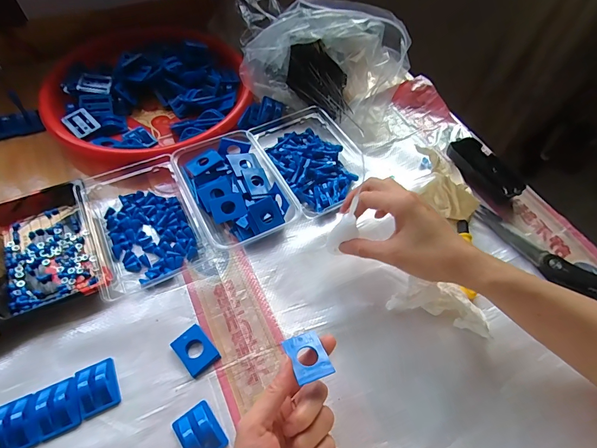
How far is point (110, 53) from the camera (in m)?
0.507
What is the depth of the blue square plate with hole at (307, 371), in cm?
29.6
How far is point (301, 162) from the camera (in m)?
0.474
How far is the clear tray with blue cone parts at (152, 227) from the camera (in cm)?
42.8
